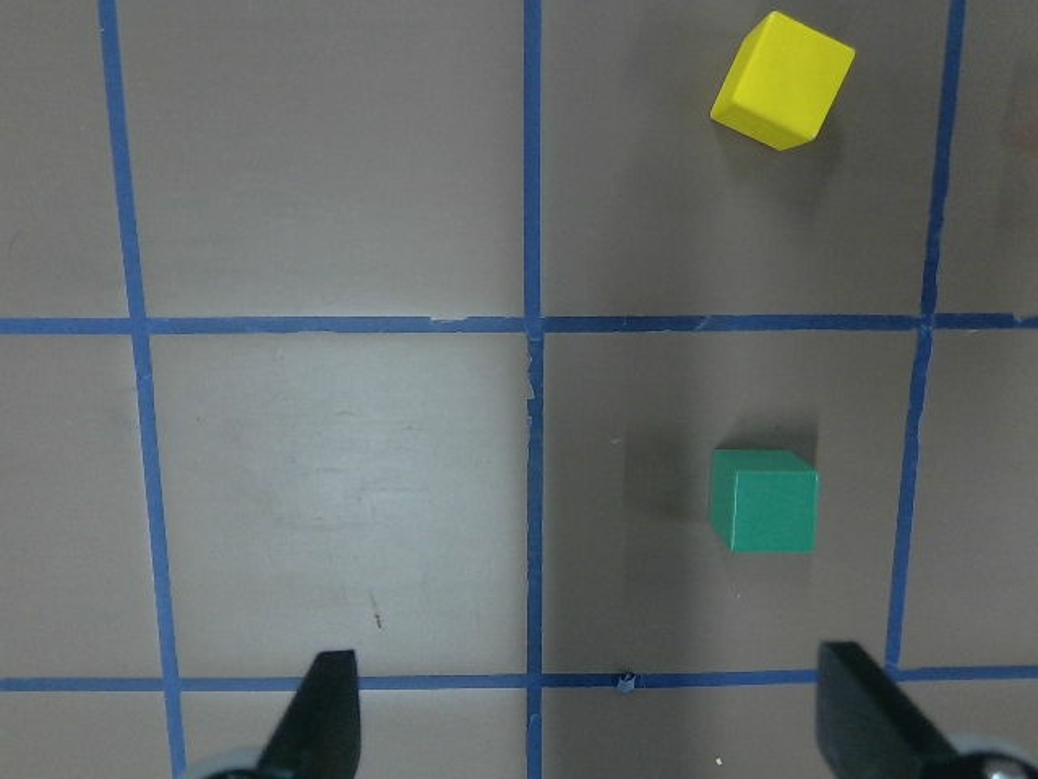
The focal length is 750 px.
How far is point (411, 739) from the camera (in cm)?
50.8
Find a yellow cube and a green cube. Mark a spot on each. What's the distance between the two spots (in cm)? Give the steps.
Yellow cube: pixel (787, 73), depth ≈ 38.5 cm
Green cube: pixel (763, 490), depth ≈ 42.8 cm
Difference across the image ≈ 21.9 cm
Depth difference = 42.8 - 38.5 = 4.3 cm
Straight-line distance = √(difference across the image² + depth difference²) = √(21.9² + 4.3²) = 22.3 cm
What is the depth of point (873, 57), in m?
0.43
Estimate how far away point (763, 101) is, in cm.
38.8
